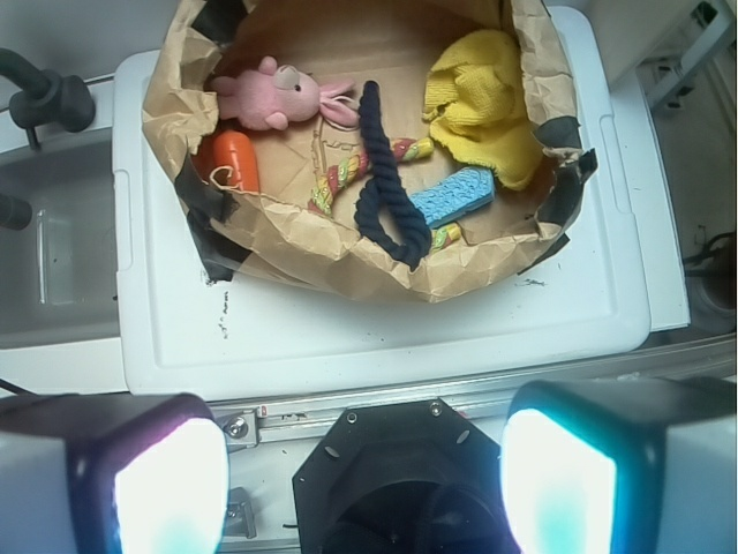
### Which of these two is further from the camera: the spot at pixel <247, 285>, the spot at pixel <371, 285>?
The spot at pixel <247, 285>

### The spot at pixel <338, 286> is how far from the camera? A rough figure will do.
8 in

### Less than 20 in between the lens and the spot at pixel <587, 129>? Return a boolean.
True

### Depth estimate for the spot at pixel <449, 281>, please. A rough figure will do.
8 in

